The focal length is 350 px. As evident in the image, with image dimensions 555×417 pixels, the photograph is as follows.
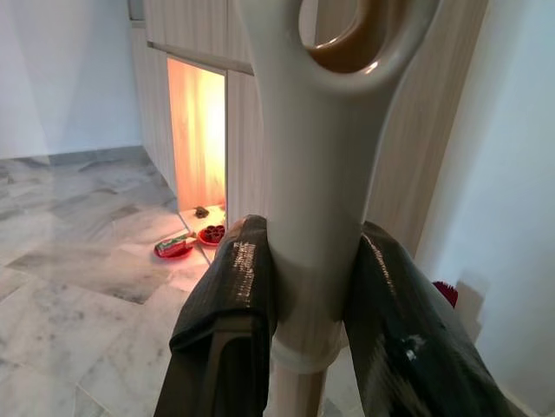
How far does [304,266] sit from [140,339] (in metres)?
1.194

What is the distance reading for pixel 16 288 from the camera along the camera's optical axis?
1.276 metres

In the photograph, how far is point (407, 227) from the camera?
3.293 feet

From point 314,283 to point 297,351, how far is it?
0.027m

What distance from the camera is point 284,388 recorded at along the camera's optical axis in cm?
10.3

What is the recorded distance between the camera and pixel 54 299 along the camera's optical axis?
124.1 cm

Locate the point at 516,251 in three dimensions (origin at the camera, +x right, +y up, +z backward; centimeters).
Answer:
(55.9, -10.0, -83.3)

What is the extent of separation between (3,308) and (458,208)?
4.833ft

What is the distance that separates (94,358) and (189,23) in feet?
3.578

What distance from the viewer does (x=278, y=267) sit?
0.077 meters

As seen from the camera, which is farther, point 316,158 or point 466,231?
point 466,231

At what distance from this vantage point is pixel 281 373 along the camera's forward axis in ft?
0.327

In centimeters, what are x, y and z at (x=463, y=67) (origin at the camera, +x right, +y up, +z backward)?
(44.4, 34.5, -85.2)

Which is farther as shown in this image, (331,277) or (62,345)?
(62,345)

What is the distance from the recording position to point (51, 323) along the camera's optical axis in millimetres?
1143

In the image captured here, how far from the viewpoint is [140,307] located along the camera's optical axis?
122.6 cm

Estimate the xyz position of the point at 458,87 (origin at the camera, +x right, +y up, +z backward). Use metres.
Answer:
(0.439, 0.302, -0.868)

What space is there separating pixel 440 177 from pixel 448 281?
0.300 meters

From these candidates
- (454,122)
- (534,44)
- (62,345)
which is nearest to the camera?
(534,44)

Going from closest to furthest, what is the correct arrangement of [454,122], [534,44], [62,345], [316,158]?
1. [316,158]
2. [534,44]
3. [454,122]
4. [62,345]

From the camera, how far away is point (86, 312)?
1.192 meters

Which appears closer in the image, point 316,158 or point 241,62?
point 316,158

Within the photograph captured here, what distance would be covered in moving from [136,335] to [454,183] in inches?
41.41
